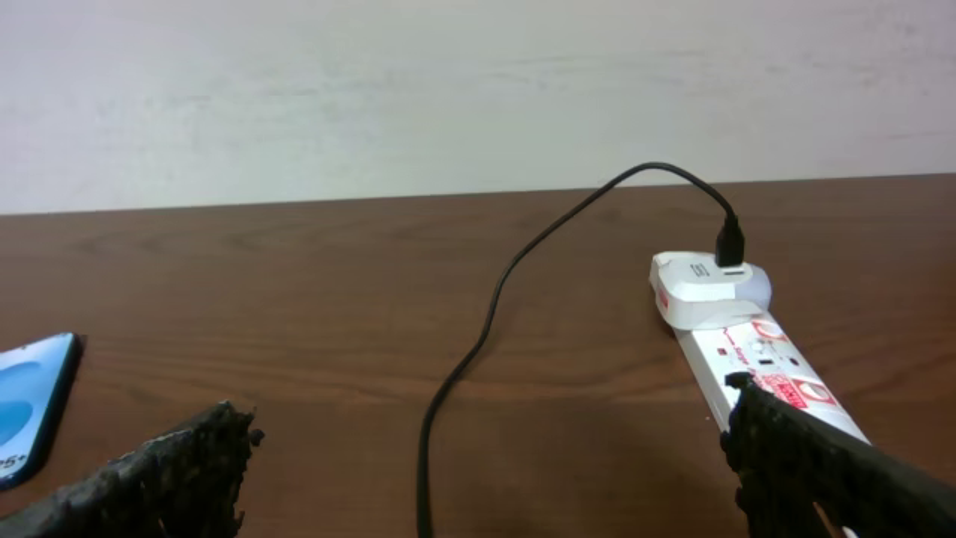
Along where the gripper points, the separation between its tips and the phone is 23.6 cm.
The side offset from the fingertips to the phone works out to 34.3 cm to the left.
